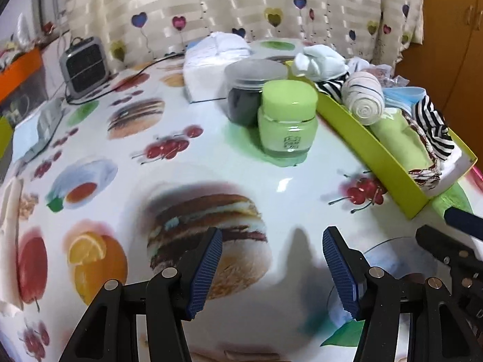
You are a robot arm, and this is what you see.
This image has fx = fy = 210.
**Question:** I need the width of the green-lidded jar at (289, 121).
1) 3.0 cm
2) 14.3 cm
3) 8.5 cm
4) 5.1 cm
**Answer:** 4) 5.1 cm

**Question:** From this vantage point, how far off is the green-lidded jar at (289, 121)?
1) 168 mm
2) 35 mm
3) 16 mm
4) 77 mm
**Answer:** 1) 168 mm

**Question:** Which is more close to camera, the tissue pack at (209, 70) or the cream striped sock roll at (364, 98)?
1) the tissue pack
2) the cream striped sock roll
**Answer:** 2) the cream striped sock roll

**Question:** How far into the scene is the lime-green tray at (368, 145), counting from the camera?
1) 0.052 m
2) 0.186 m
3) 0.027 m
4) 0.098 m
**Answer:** 2) 0.186 m

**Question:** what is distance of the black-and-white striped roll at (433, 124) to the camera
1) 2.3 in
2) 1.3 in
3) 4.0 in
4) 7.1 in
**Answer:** 4) 7.1 in

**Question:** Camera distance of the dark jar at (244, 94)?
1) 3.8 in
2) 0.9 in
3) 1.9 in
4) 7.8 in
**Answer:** 4) 7.8 in

